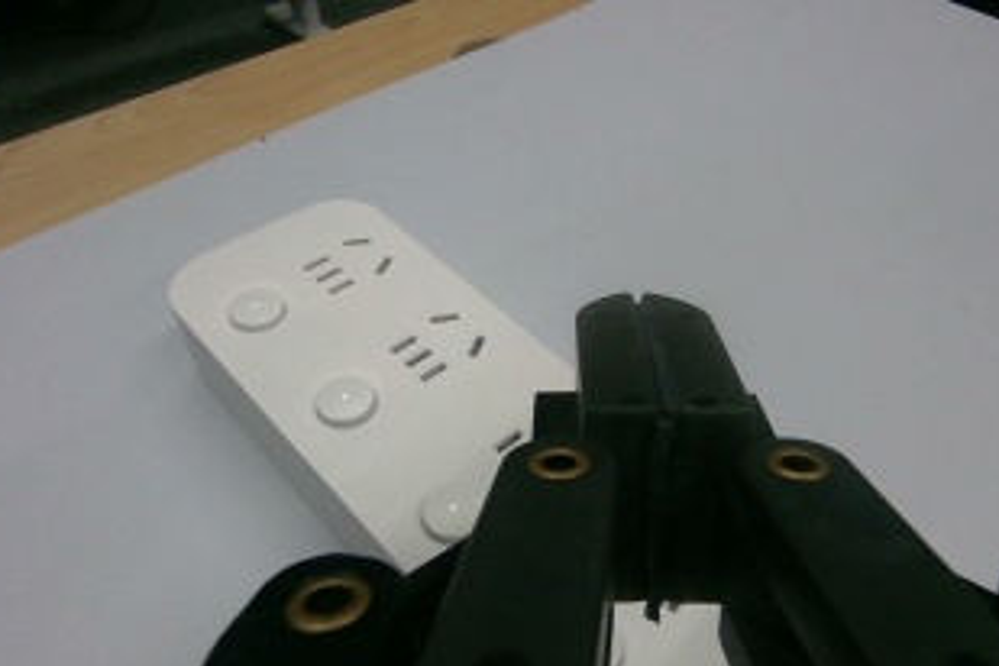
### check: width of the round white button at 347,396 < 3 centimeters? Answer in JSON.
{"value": true}

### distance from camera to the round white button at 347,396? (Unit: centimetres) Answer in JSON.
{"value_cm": 17.2}

